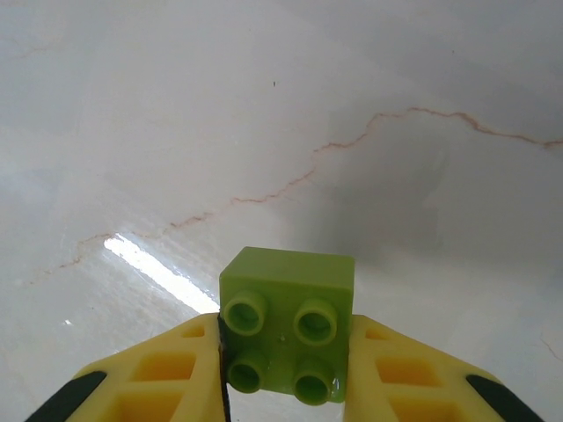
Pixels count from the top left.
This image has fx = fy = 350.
1. What would you say the width of the small square lime green brick near x=286, y=299 is?
~2.9 cm
